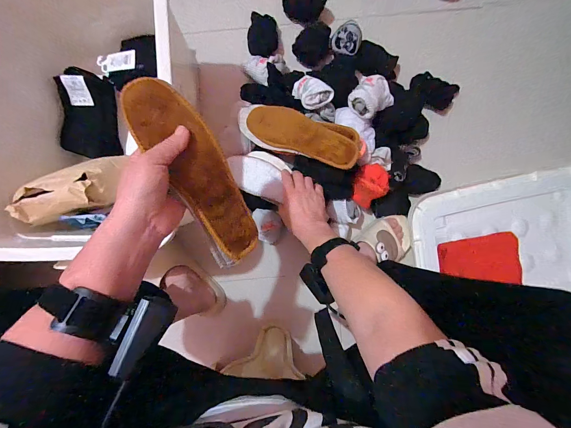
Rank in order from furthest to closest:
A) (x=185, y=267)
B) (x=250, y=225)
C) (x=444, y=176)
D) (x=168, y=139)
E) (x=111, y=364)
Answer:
(x=444, y=176)
(x=185, y=267)
(x=250, y=225)
(x=168, y=139)
(x=111, y=364)

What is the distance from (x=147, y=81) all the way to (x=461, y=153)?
3.595 feet

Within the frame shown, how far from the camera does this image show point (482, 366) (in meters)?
0.208

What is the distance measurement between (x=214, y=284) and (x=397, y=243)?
430 mm

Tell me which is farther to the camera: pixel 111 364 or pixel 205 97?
pixel 205 97

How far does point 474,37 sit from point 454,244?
750 mm

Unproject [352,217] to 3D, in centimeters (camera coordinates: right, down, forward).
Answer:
(14.7, 0.8, 61.1)

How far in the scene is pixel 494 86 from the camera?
902 millimetres

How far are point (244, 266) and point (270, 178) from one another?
0.759 ft

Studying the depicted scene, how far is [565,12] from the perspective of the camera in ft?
2.289

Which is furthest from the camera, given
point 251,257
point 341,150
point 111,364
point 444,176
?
point 444,176

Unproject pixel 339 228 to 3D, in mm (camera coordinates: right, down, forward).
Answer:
(122, 32, 624)

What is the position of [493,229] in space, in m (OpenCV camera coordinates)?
(0.488, 0.036, 0.649)

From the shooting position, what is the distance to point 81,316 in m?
0.232

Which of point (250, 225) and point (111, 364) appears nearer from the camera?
point (111, 364)

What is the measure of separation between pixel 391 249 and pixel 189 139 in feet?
1.576

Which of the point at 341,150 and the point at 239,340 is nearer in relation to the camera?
the point at 341,150

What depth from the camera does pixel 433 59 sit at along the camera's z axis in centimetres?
96.5

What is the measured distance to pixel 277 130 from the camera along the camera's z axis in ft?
1.760

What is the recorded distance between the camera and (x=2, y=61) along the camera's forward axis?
0.507 metres

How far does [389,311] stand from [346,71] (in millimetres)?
549

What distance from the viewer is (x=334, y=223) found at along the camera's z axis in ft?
2.056

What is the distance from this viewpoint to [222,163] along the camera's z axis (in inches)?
13.13
